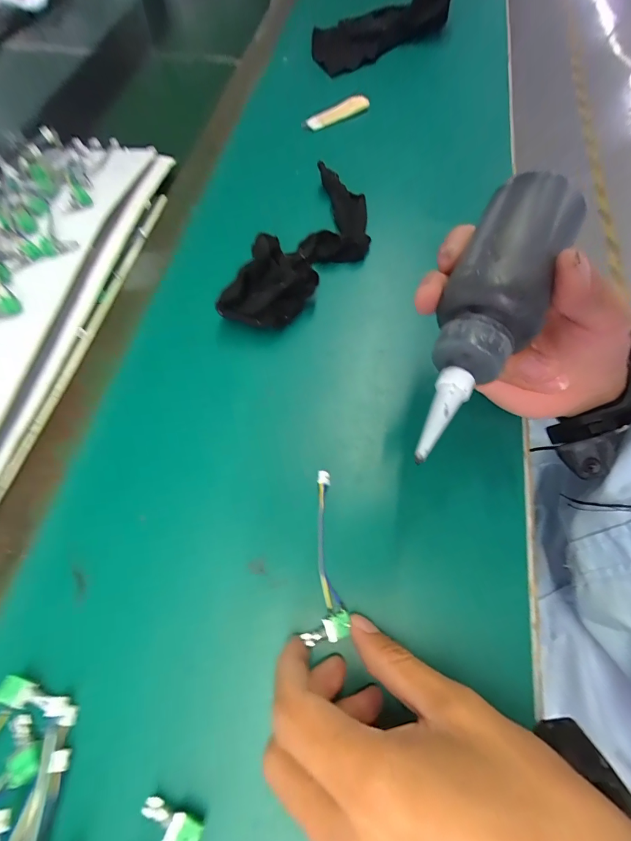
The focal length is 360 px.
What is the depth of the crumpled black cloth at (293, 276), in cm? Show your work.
Endpoints: (355, 193), (245, 326)
True size ≈ 14.5 cm
Size in pixels = √((355 − 245)² + (326 − 193)²) = 173 px
Distance = focal length × true size ÷ size in pixels = 360 × 14.5 ÷ 173 = 30.2 cm
